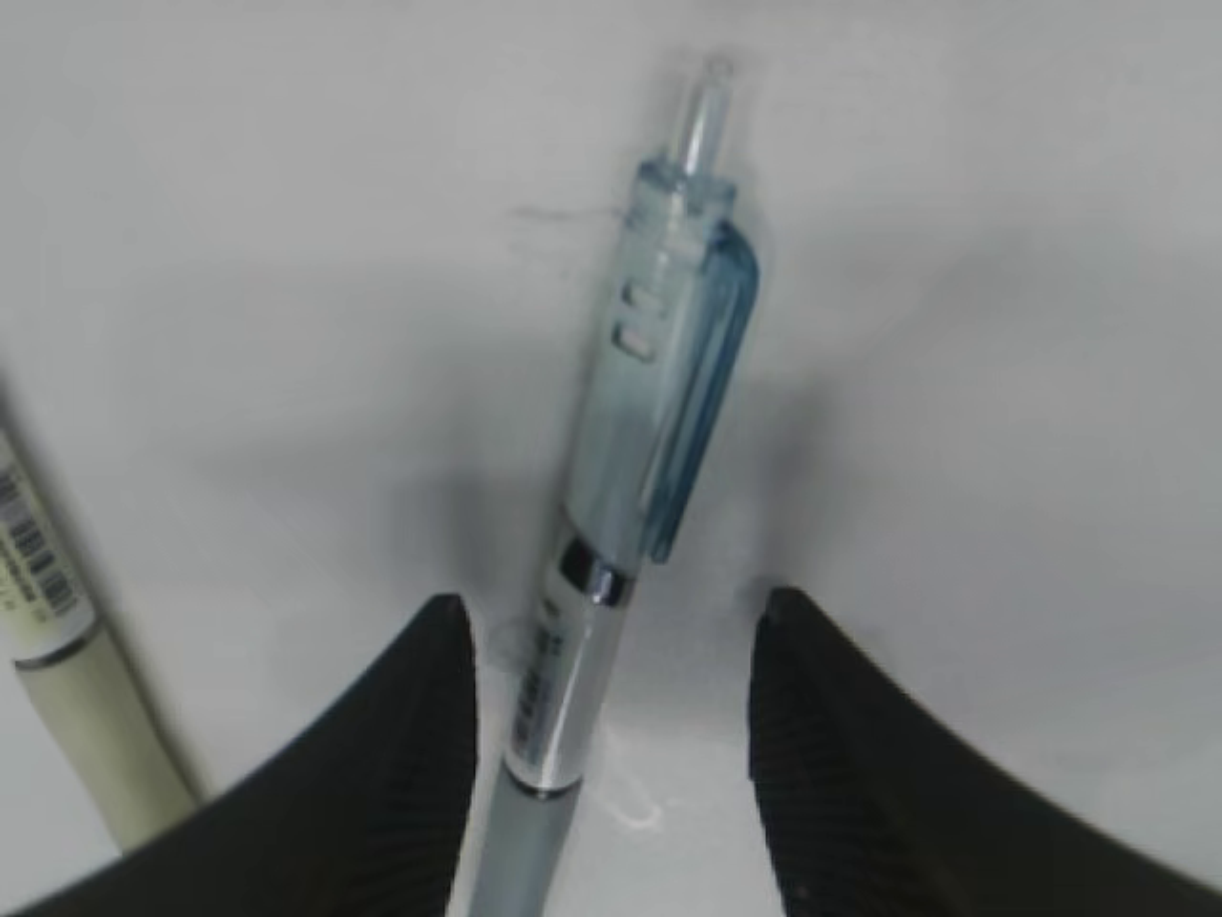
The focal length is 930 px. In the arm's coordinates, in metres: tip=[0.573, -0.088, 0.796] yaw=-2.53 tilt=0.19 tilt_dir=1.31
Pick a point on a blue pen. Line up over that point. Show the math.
Blue pen: pixel (631, 461)
Going straight down, the gripper lands at: (606, 619)
Gap right in the image ≈ 0.002 m
Gap up in the image ≈ 0.024 m
Image right, in the arm's axes = (cos(yaw), sin(yaw)) = (cos(-2.53), sin(-2.53)) = (-0.819, -0.574)
Image up, in the arm's axes = (-sin(yaw), cos(yaw)) = (0.574, -0.819)
Move = gap right × image right + gap up × image up = 0.002 × (-0.819, -0.574) + 0.024 × (0.574, -0.819) = (0.012, -0.021) m
New position = tip + move = (0.573, -0.088) + (0.012, -0.021) = (0.585, -0.109) m
Distance to move = √(0.012² + (-0.021)²) = 0.024 m
Lined up already (within 0.02 m)? 0.024 ≥ 0.02, so no
